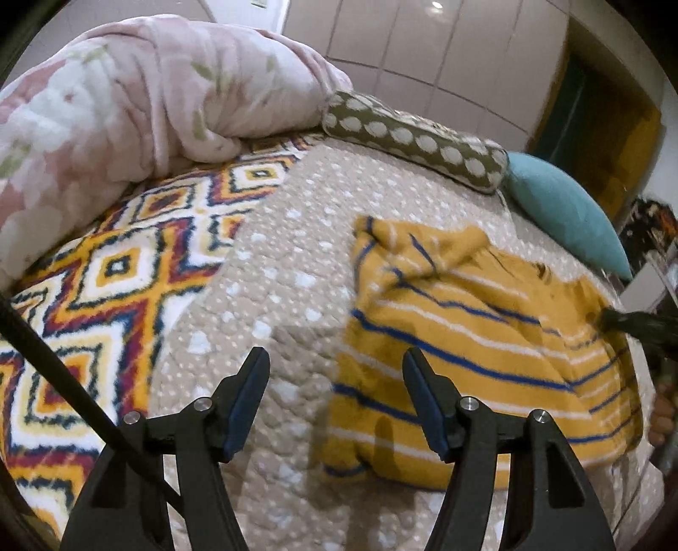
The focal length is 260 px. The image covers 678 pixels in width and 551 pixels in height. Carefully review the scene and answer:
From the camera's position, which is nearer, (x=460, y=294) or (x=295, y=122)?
(x=460, y=294)

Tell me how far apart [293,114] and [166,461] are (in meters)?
0.519

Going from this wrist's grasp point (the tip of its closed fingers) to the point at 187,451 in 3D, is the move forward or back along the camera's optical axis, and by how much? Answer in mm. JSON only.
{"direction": "back", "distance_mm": 80}

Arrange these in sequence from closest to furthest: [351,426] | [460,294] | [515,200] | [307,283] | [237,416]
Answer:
[237,416] → [351,426] → [460,294] → [307,283] → [515,200]

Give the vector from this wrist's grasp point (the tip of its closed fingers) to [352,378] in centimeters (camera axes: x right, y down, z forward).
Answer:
(0.8, 1.5, 0.1)

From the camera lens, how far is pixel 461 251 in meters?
0.205

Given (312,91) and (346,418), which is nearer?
(346,418)

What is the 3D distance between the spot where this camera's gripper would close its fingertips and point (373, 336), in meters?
0.025

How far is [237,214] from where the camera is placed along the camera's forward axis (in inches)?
10.07

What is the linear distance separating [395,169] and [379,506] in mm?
479

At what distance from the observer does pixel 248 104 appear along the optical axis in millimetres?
302

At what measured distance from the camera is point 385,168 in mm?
430

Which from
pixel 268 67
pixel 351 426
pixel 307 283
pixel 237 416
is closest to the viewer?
pixel 237 416

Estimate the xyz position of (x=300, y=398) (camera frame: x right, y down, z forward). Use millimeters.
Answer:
(-22, 69, 146)

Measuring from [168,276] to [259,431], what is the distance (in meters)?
0.146

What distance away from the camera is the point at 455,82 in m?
1.338

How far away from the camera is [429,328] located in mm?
147

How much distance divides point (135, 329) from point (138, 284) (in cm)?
4.6

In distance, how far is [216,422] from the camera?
6.6 cm

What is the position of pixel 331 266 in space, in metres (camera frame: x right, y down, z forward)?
(-0.005, -0.016, 0.228)

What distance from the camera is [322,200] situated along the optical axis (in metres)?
0.302

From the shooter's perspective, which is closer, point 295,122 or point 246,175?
point 246,175

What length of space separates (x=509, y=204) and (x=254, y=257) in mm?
561

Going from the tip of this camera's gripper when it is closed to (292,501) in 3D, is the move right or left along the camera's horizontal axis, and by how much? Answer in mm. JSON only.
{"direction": "left", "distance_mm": 24}

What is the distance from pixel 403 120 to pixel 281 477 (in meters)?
0.565

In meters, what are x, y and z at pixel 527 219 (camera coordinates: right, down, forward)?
(0.421, -0.143, 0.453)

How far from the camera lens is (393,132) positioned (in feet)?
1.445
